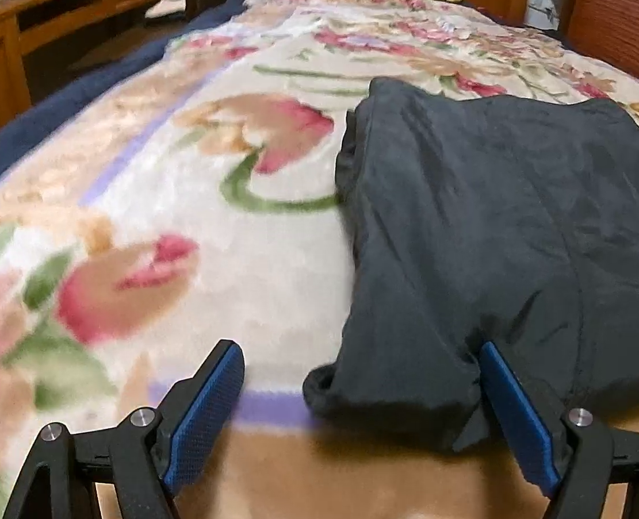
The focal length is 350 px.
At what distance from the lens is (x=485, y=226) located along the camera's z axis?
137 mm

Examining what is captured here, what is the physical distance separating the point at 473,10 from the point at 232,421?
1.641 meters

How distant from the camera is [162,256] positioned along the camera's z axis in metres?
0.169

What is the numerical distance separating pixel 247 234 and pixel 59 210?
5.87 inches

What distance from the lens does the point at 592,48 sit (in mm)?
953

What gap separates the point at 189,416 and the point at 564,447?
0.087 metres

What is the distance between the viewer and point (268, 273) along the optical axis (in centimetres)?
16.4

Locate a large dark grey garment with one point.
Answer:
(513,214)

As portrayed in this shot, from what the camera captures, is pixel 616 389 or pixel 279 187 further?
pixel 279 187

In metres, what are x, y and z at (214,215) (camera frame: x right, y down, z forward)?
(-0.061, -0.025, 0.197)

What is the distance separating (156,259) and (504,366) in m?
0.159

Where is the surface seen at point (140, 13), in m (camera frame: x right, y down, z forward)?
(-0.823, -1.050, 1.131)

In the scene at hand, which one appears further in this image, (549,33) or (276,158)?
(549,33)

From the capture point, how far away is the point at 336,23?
2.233 feet

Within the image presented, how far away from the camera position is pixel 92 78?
418 mm

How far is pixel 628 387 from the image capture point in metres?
0.085

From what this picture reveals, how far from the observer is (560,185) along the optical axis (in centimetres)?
17.0

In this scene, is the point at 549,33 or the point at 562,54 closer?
the point at 562,54
